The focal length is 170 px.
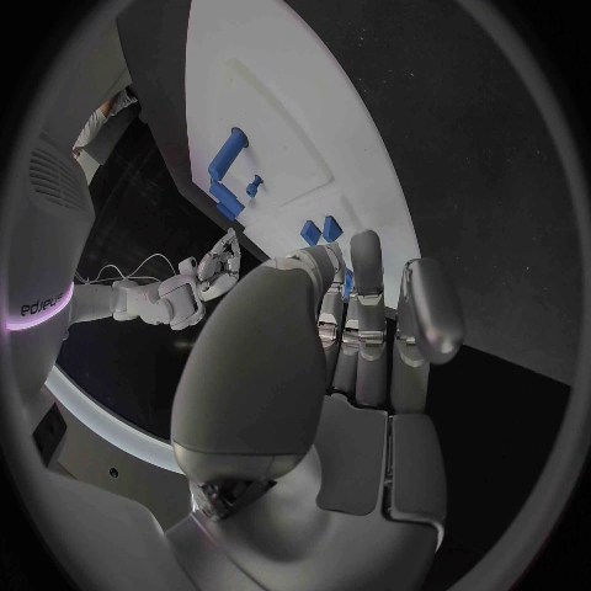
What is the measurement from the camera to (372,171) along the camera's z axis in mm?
106

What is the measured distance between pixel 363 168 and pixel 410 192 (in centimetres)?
4.0

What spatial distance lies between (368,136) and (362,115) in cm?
1.2

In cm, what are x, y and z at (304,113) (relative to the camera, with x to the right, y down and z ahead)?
(0.4, -10.5, 9.4)

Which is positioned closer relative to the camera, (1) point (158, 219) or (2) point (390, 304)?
(2) point (390, 304)

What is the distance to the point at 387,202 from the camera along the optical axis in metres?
0.120

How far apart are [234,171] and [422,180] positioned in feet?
0.680

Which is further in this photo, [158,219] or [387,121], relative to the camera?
[158,219]

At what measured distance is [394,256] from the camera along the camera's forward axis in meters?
0.169

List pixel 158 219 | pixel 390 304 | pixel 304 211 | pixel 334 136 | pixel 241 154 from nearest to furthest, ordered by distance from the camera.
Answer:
pixel 334 136
pixel 241 154
pixel 304 211
pixel 390 304
pixel 158 219

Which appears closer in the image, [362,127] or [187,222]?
[362,127]

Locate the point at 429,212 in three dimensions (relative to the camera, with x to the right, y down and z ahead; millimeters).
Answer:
(106, -55, 106)

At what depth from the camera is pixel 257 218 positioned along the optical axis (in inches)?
11.50

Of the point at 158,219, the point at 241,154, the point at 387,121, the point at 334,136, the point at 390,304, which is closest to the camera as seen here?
the point at 387,121

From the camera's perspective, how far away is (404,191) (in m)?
0.109

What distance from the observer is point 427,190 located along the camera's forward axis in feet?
0.305

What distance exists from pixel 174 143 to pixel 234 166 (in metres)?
0.192

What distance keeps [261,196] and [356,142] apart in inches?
6.03

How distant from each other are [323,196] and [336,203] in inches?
0.64

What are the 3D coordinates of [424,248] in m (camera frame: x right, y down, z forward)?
(0.124, -0.039, 0.137)

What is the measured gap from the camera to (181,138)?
19.4 centimetres

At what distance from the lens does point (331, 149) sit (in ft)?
0.360

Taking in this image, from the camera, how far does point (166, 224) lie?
81.1 cm
